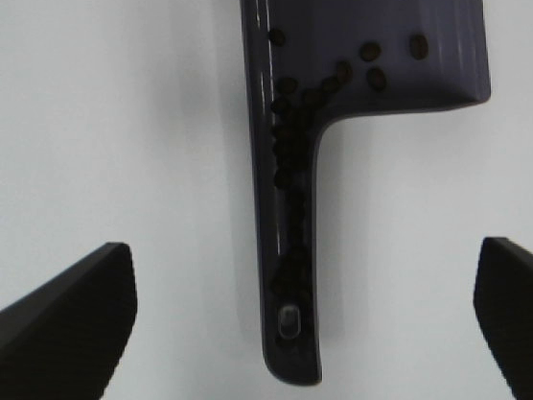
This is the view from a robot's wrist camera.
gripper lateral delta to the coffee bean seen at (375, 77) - 3.5 cm to the right.
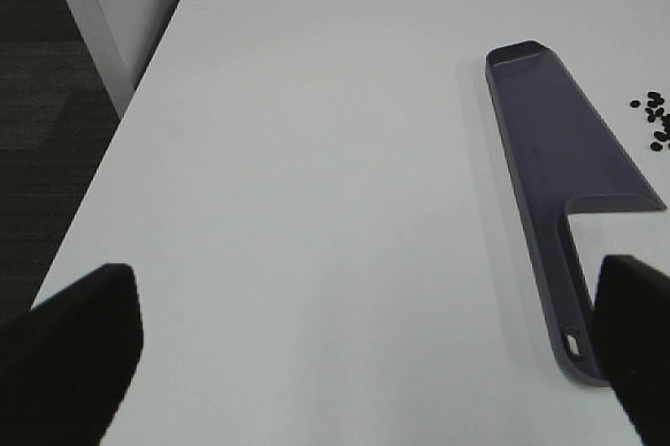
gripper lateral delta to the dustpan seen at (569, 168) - 16.9 cm to the right.
